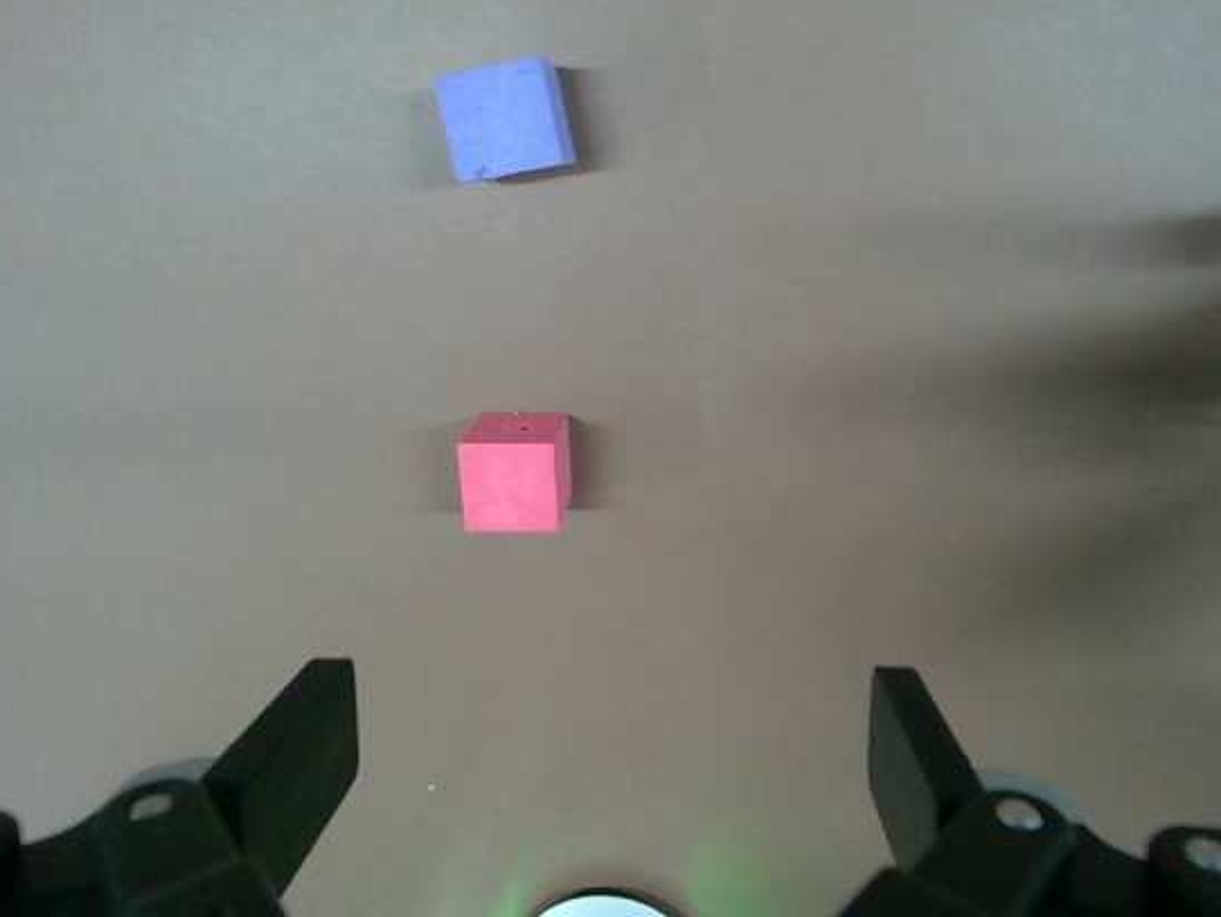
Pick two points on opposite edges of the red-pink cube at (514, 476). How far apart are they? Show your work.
Real size ~ 7.8 cm
Endpoints: (514, 413), (514, 530)
Size in pixels = 530 - 413 = 117 px
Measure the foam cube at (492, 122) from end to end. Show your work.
Real size ~ 6.7 cm
Endpoints: (446, 132), (563, 107)
Size in pixels = sqrt((563 - 446)**2 + (132 - 107)**2) = 120 px
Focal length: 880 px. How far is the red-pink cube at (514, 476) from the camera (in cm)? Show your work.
Distance = focal length * real size / size in pixels = 880 * 7.8 / 117 = 58.7 cm
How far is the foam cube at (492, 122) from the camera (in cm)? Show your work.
Distance = focal length * real size / size in pixels = 880 * 6.7 / 120 = 49.1 cm
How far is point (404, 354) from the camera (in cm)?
58.0
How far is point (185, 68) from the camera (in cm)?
53.4
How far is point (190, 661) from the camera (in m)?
0.648
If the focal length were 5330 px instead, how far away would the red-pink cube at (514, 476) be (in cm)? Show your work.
Distance = focal length * real size / size in pixels = 5330 * 7.8 / 117 = 355.3 cm
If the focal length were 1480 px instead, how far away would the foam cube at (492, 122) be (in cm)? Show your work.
Distance = focal length * real size / size in pixels = 1480 * 6.7 / 120 = 82.6 cm
